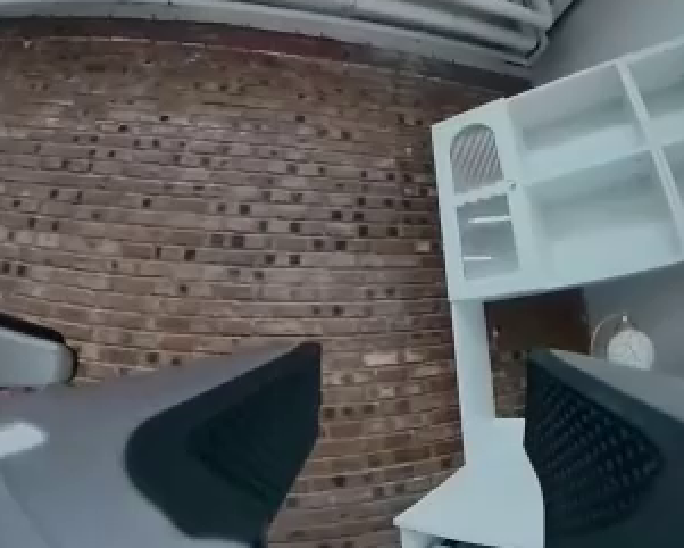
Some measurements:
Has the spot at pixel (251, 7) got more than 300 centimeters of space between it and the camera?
no

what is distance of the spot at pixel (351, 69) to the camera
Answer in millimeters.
1374 millimeters

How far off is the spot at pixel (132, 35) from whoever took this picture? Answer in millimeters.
1219 millimeters

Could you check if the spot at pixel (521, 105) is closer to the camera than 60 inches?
yes

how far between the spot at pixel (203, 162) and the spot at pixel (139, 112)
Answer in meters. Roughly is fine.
0.35 meters

